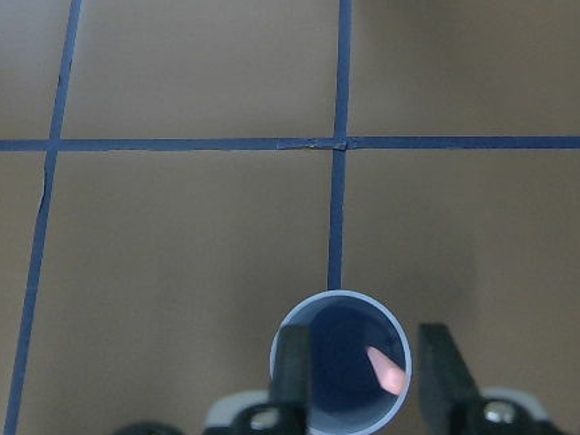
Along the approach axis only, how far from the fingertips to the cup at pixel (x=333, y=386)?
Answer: Approximately 0.257 meters.
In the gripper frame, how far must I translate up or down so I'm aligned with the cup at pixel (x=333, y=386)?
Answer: Down: 0.138 meters.
